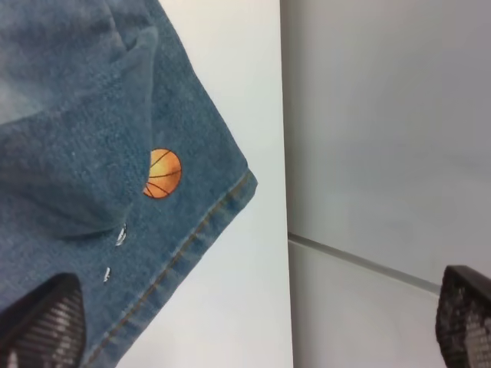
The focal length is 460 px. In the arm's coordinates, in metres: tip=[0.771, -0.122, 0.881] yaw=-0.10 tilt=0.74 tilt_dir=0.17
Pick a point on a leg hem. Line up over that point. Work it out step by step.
Leg hem: at (192, 231)
Going straight down, the gripper lands at: (86, 219)
Error right in the picture ~ 0.062 m
Error up in the picture ~ -0.022 m
Picture right, in the arm's axes = (cos(yaw), sin(yaw)) = (cos(-0.10), sin(-0.10)) = (0.995, -0.100)
Picture up, in the arm's axes = (-sin(yaw), cos(yaw)) = (0.100, 0.995)
Move = error right * picture right + error up * picture up = 0.062 * (0.995, -0.100) + (-0.022) * (0.100, 0.995) = (0.059, -0.028) m
New position = tip + move = (0.771, -0.122) + (0.059, -0.028) = (0.830, -0.150) m
Length of the move = sqrt(0.059**2 + (-0.028)**2) = 0.065 m
Lined up before moving (within 0.02 m)? 0.065 >= 0.02, so no
